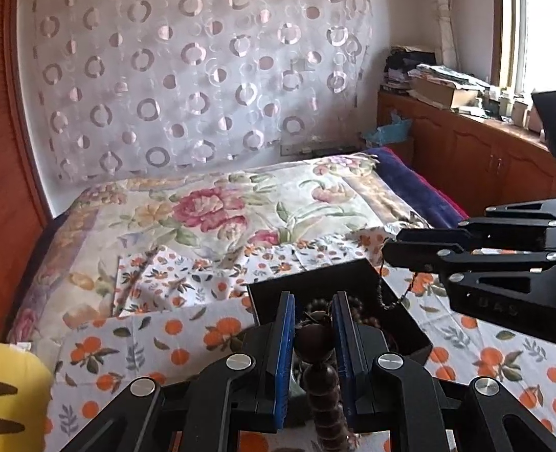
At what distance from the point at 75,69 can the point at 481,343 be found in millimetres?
2235

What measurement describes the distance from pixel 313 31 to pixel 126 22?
1.203 m

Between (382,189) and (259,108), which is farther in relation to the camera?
(259,108)

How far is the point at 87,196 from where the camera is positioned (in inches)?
46.53

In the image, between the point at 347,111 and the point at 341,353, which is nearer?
the point at 341,353

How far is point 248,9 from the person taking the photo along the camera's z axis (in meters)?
1.617

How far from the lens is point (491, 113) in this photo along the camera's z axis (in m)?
1.434

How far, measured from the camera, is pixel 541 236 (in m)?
0.138

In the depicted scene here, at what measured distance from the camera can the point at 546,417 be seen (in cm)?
17.0

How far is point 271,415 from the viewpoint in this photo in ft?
0.218

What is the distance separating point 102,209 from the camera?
43.08 inches

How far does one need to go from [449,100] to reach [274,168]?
3.500 ft

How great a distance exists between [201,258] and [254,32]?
1.535 meters

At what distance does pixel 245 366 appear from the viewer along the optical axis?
0.079 m

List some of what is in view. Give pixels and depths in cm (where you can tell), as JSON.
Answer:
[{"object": "black open box", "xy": [409, 330], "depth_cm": 24.8}, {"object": "floral quilt", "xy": [233, 202], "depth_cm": 114.1}, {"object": "wooden cabinet", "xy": [479, 151], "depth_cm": 134.9}, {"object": "brown wooden bead bracelet", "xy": [323, 392]}]

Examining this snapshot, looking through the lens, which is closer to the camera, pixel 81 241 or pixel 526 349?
pixel 526 349

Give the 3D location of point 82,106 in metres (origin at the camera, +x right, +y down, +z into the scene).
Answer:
(-1.280, -0.745, 1.632)

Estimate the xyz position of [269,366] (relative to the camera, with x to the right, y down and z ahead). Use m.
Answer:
(-0.003, 0.038, 0.080)
